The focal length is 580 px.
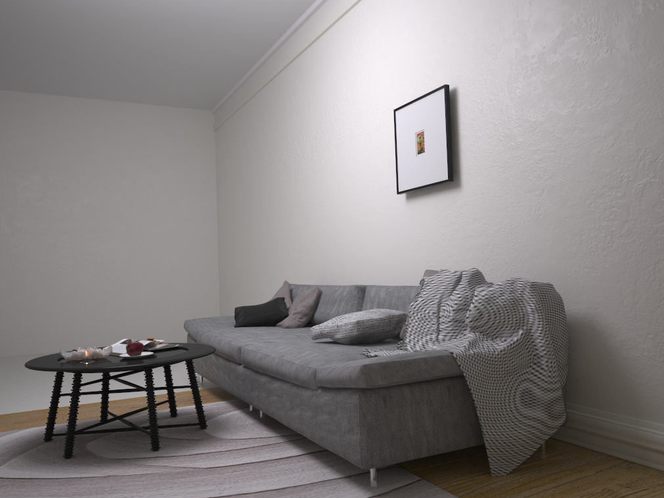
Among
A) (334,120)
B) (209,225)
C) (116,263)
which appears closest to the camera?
(334,120)

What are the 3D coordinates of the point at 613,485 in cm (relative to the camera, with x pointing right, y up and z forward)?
(105, -88, 213)

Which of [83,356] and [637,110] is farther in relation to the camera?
[83,356]

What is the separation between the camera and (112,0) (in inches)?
197

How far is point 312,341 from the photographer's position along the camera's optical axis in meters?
3.34

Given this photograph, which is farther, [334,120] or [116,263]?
[116,263]

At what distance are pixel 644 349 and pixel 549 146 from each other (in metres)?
1.03

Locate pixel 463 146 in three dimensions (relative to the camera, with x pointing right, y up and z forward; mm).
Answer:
(766, 595, 3365)

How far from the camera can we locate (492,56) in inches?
123

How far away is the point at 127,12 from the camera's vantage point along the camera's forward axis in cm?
523

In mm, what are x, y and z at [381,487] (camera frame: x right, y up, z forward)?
(191, -906, 2210)

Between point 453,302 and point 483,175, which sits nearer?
point 453,302

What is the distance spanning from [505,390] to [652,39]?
5.03 ft

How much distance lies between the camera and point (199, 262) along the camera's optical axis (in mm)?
8147

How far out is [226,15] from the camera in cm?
532

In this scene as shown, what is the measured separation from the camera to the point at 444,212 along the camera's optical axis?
3.53 m

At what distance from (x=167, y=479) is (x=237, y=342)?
4.13 feet

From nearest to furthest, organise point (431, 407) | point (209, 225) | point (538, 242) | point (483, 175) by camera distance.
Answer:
point (431, 407), point (538, 242), point (483, 175), point (209, 225)

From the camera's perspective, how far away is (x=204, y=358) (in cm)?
423

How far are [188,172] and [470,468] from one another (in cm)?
660

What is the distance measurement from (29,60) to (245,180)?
258 centimetres

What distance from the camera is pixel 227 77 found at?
274 inches

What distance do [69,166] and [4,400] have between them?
12.8 ft
